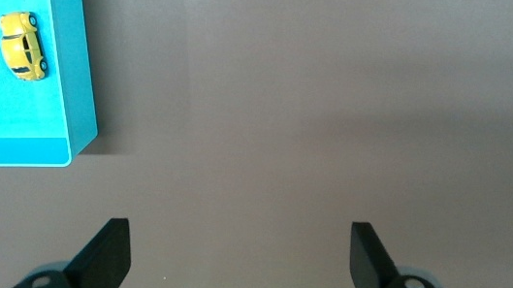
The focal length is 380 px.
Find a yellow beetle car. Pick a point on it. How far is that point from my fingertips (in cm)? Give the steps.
Where the fingertips would meet: pixel (241, 243), depth ≈ 16.4 cm
Yellow beetle car: pixel (21, 50), depth ≈ 55.4 cm
Ahead = object depth − fingertip depth = 55.4 − 16.4 = 39.0 cm
Right of the fingertips ≈ -35.1 cm
Down from the fingertips ≈ -13.7 cm
Straight-line distance = √(ahead² + right² + down²) = √(39.0² + (-35.1)² + (-13.7)²) = 54.2 cm
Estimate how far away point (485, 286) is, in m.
0.65
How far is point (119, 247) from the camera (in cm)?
14.2
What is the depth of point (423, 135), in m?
0.59
